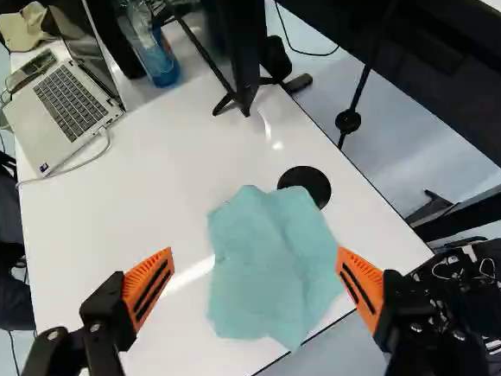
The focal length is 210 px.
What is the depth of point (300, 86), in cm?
134.2
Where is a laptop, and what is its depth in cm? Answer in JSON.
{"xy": [67, 103], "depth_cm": 49.6}
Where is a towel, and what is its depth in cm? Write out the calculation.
Position in the image: (269, 264)
Opposite edges: (275, 189), (275, 340)
Apparent size = 340 - 189 = 151 px
Actual size ≈ 21.1 cm
Depth = focal length × actual size / apparent size = 210 × 21.1 / 151 = 29.3 cm
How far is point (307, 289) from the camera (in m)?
0.277
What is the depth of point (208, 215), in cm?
35.2
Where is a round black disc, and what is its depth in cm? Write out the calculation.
Position in the image: (306, 185)
Opposite edges: (284, 172), (330, 195)
Apparent size = √((330 - 284)² + (195 - 172)²) = 51 px
Actual size ≈ 8.5 cm
Depth = focal length × actual size / apparent size = 210 × 8.5 / 51 = 35.0 cm
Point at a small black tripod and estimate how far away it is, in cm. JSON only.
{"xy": [245, 91], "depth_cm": 32.9}
